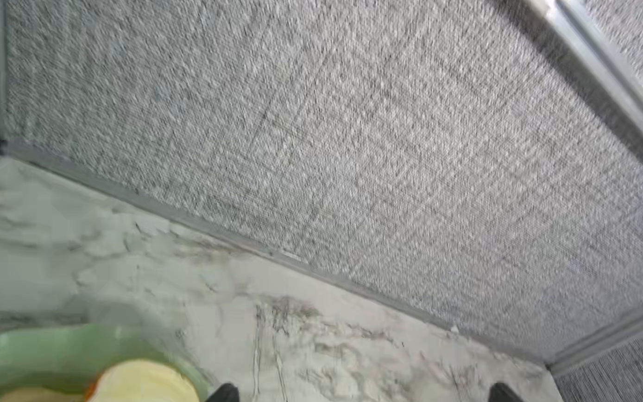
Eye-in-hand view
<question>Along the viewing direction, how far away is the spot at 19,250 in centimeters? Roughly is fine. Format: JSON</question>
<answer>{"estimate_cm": 36}</answer>
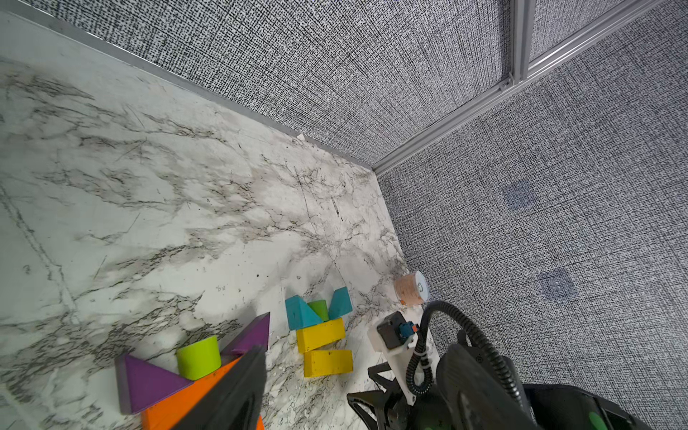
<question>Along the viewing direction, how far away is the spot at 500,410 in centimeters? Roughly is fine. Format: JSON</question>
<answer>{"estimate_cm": 6}</answer>
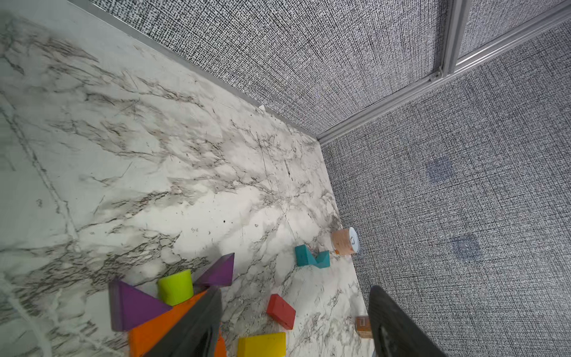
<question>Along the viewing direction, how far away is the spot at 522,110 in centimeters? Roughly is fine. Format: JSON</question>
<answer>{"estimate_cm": 54}</answer>
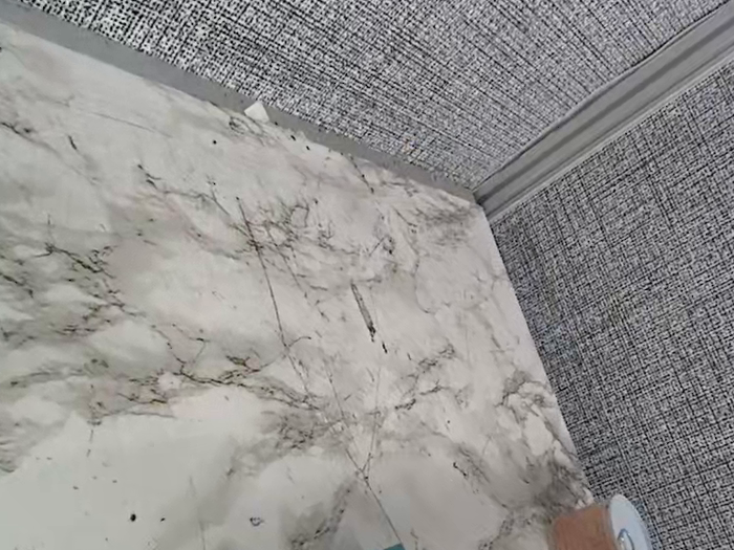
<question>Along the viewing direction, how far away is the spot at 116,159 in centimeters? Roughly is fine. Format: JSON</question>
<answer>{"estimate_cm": 41}</answer>
